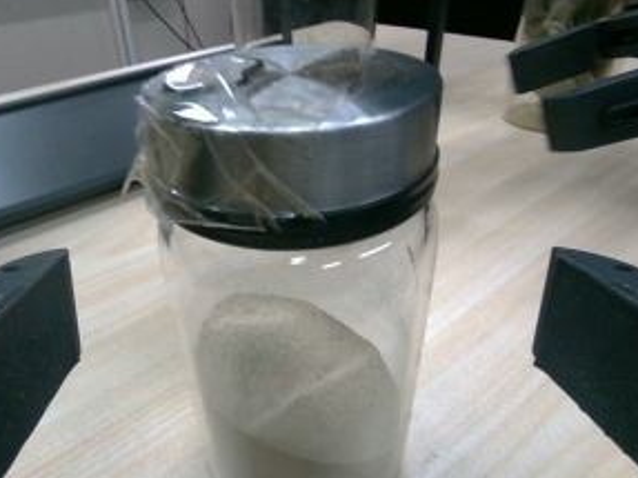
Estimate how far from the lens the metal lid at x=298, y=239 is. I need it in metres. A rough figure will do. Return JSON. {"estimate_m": 0.07}
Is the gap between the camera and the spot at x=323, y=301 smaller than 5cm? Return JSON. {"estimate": false}
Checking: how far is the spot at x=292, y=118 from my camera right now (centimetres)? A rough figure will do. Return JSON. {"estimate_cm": 7}
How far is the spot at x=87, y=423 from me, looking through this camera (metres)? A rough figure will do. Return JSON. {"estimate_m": 0.15}
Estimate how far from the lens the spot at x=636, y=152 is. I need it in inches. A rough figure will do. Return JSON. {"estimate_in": 13}
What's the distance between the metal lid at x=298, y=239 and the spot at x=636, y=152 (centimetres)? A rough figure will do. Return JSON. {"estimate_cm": 32}
